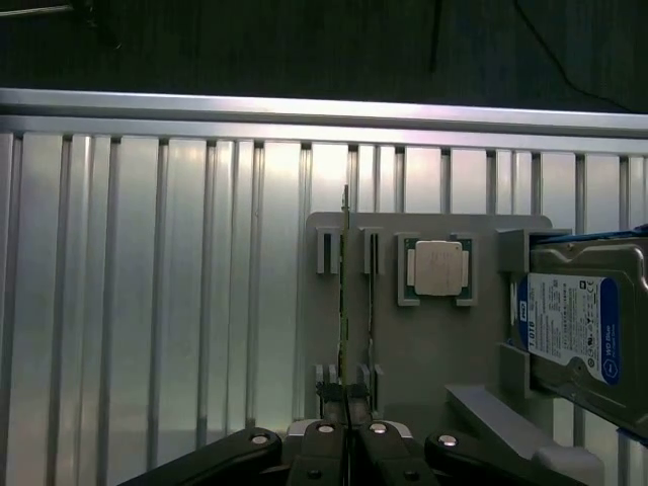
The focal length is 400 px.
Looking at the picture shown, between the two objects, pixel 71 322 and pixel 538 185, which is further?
pixel 538 185

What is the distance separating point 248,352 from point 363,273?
0.377ft

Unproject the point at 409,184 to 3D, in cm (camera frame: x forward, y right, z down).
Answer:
(33.8, 7.3, -5.3)

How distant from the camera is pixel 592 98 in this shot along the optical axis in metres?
1.255

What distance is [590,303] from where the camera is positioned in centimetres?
23.3

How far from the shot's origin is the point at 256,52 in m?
1.197

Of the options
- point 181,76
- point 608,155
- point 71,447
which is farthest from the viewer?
point 181,76

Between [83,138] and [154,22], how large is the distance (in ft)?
3.579

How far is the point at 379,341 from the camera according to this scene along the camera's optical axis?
0.324 meters

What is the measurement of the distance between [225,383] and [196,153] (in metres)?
0.192

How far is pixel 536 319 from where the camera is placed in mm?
288

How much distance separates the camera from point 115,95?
330 mm

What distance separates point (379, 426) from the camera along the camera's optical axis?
0.361 ft

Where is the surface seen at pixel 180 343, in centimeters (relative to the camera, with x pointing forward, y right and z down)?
(32.6, -11.7, 7.9)

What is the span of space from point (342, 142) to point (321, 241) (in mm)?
93

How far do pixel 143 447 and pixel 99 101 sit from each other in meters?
0.287

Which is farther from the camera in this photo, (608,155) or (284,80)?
(284,80)

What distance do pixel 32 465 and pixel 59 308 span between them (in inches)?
4.97

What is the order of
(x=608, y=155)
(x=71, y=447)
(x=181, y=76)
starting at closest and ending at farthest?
1. (x=71, y=447)
2. (x=608, y=155)
3. (x=181, y=76)

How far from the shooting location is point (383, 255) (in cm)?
30.5

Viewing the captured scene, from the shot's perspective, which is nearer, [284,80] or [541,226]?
[541,226]

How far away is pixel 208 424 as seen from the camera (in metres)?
0.324

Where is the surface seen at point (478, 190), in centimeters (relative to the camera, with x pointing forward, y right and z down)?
(34.0, 13.3, -4.9)
